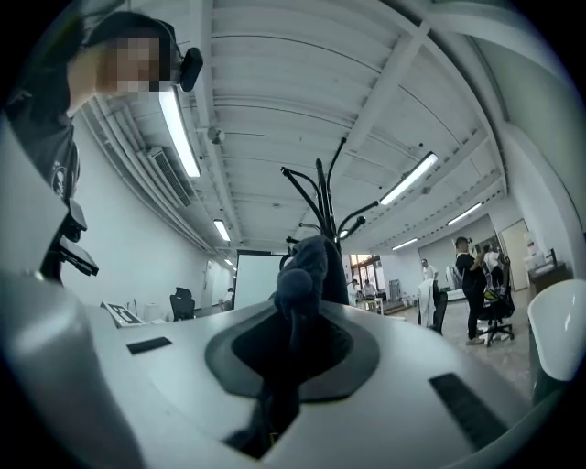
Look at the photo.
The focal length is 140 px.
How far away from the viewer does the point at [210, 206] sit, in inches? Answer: 111.1 in
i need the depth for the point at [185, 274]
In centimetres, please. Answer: 342.1 cm
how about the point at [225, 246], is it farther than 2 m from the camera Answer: yes
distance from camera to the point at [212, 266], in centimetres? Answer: 445.2 cm
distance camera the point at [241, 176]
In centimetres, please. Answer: 214.3 cm
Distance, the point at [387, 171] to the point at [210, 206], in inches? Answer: 142.2 in
